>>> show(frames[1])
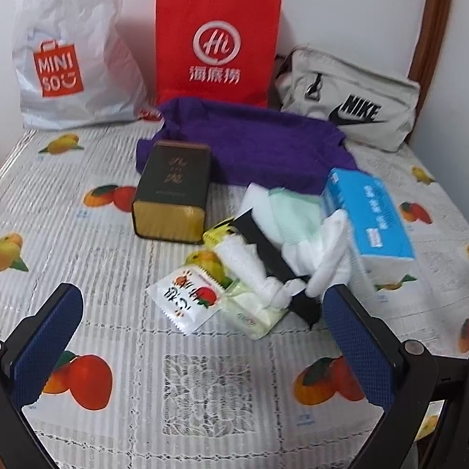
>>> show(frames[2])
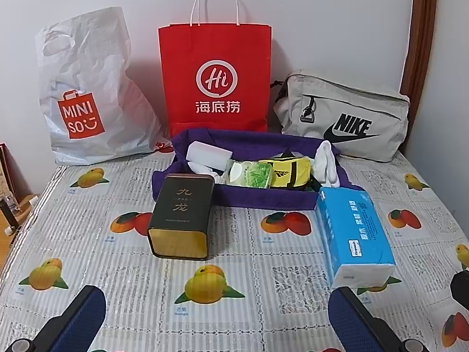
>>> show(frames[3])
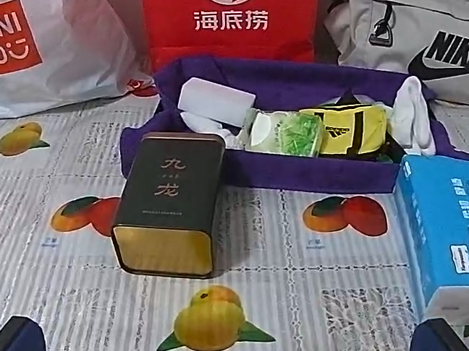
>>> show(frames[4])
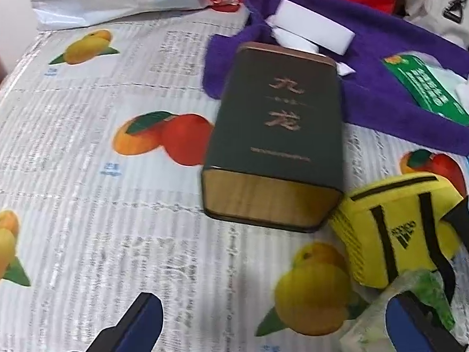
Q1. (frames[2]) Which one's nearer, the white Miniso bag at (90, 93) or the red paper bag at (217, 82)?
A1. The white Miniso bag, by the look of it.

